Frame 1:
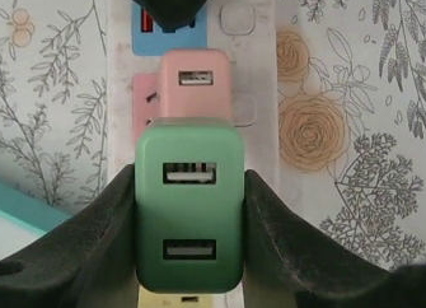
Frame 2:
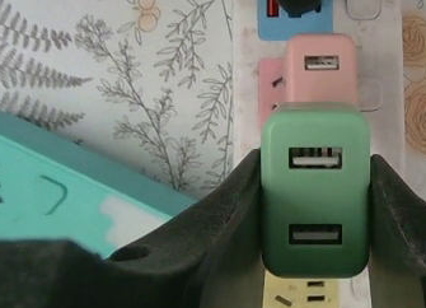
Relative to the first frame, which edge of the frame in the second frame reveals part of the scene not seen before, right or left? left
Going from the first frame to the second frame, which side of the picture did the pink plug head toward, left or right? right
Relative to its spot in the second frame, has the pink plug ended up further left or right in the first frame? left
